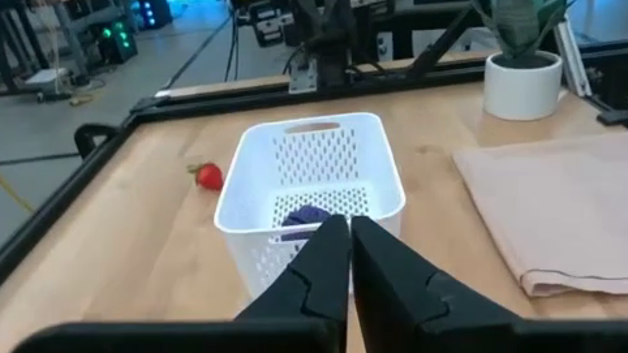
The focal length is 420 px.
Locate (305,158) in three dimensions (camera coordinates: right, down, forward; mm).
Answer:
(-10, -22, 498)

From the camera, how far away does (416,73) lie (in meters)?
0.731

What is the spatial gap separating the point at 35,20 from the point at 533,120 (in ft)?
16.047

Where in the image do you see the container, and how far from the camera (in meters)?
(310,180), 0.508 meters

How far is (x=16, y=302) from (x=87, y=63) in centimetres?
467.6

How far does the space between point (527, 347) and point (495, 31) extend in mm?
621

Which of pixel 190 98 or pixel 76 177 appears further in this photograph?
pixel 190 98

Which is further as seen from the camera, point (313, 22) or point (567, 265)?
point (313, 22)

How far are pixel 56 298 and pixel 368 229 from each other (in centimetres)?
41.6

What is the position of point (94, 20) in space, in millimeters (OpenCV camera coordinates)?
(-2301, -1640, 4338)

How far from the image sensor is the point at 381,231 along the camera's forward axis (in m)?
0.095

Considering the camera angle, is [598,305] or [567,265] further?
[567,265]

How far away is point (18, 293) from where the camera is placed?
41.7 centimetres

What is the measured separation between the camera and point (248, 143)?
0.463 m

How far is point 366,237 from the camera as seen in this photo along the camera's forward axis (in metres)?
0.092

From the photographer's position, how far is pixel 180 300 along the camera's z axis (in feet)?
1.248

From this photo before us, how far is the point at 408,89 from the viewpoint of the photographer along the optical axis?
0.737m

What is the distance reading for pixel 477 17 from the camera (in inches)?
26.70
